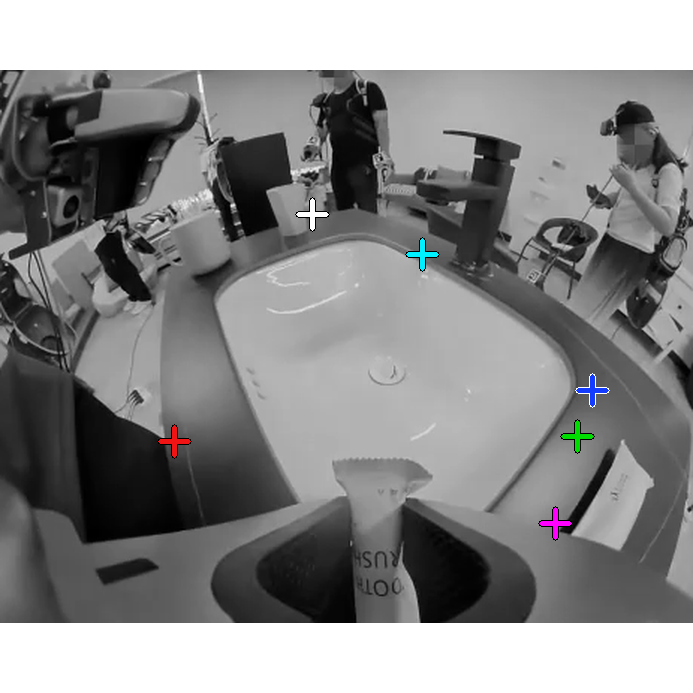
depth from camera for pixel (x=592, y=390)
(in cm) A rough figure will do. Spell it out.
fifteen centimetres
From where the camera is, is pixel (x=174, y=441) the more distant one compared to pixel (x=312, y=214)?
no
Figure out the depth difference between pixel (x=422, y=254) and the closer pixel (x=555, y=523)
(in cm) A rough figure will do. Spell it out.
twenty-eight centimetres
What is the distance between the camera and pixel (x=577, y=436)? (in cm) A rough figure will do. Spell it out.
twelve centimetres
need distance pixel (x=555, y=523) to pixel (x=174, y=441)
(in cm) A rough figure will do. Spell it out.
thirty-two centimetres
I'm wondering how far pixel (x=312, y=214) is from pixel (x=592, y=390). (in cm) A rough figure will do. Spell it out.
three hundred ninety centimetres
